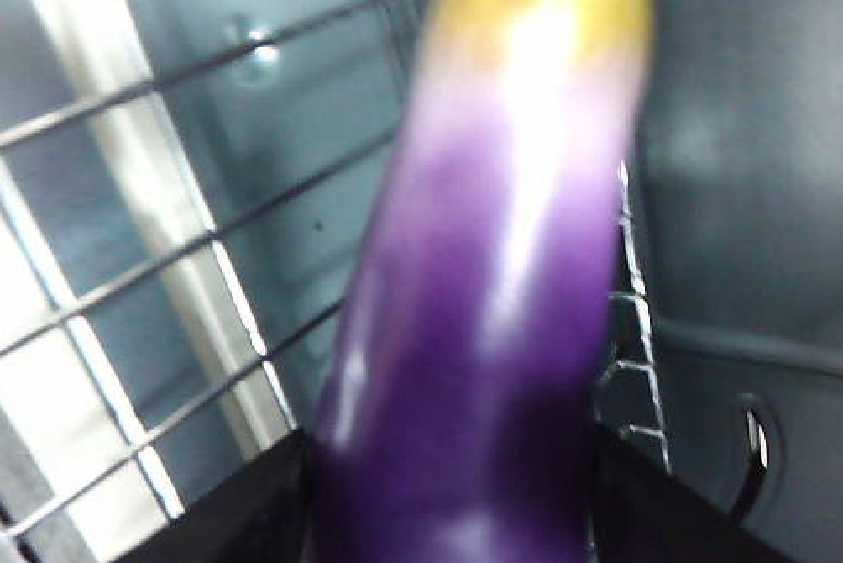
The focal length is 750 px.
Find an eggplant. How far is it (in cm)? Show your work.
Location: (477, 373)
Endpoints: (360, 260), (609, 288)
Size in the image = √((609 − 360)² + (288 − 260)²) = 251 px
Actual size ≈ 3.4 cm
Depth = focal length × actual size / size in the image = 750 × 3.4 / 251 = 10.2 cm
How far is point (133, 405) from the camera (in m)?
0.192
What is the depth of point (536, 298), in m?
0.098
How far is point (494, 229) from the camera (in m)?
0.097
